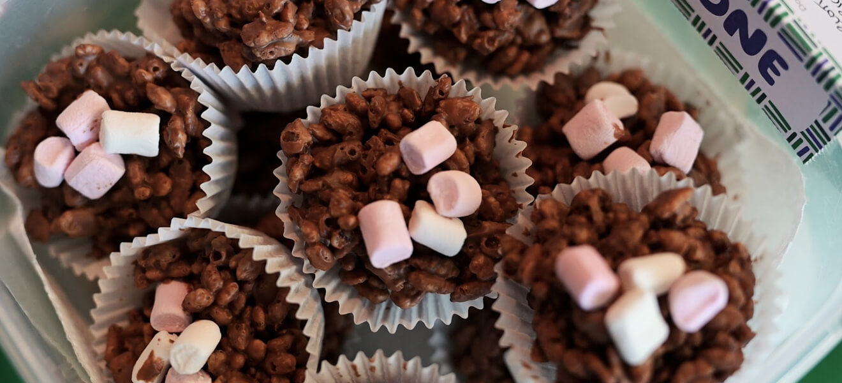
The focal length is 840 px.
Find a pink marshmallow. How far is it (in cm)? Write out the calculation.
Pixel: (384, 233)
Edges: (376, 201), (392, 263)
Span in the image = √((392 - 376)² + (263 - 201)²) = 64 px
Actual span ≈ 1.5 cm
Distance from the camera = focal length × actual span / span in the image = 840 × 1.5 / 64 = 19.7 cm
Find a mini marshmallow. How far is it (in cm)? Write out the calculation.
Pixel: (636, 325)
Edges: (634, 288), (639, 364)
Span in the image = √((639 - 634)² + (364 - 288)²) = 76 px
Actual span ≈ 1.5 cm
Distance from the camera = focal length × actual span / span in the image = 840 × 1.5 / 76 = 16.6 cm
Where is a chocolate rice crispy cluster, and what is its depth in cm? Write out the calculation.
Pixel: (381, 172)
Edges: (296, 120), (495, 274)
Span in the image = √((495 - 296)² + (274 - 120)²) = 252 px
Actual span ≈ 6.1 cm
Distance from the camera = focal length × actual span / span in the image = 840 × 6.1 / 252 = 20.3 cm
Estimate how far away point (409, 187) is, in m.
0.201
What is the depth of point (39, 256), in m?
0.240
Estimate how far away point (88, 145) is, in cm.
21.8
